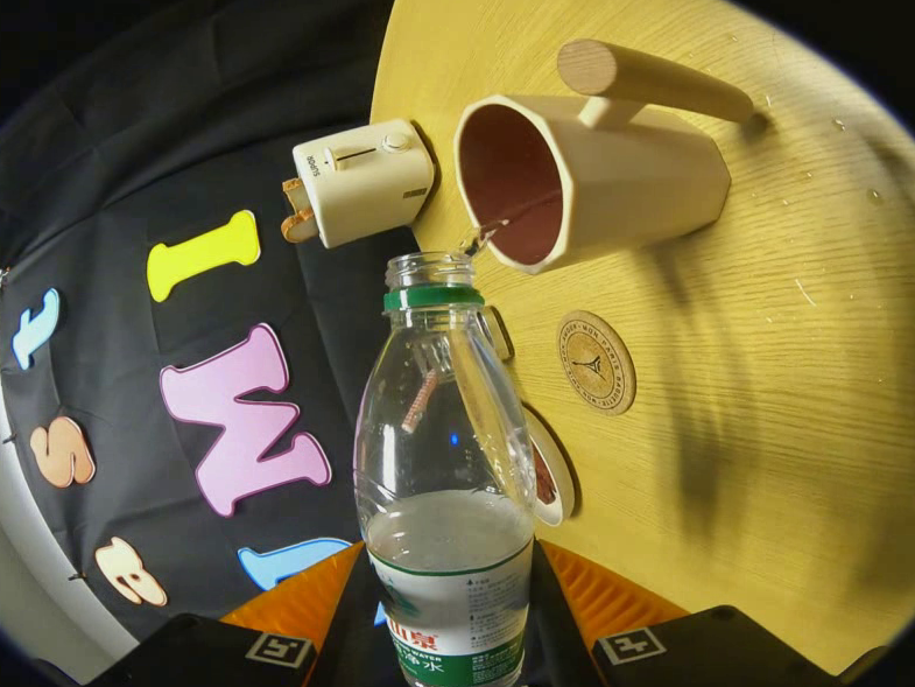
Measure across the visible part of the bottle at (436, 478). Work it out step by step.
Physical size ≈ 5.4 cm
Opposite edges: (356, 485), (532, 470)
Size in pixels = √((532 - 356)² + (485 - 470)²) = 177 px
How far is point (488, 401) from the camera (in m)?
0.107
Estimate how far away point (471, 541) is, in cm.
10.2
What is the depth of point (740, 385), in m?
0.170
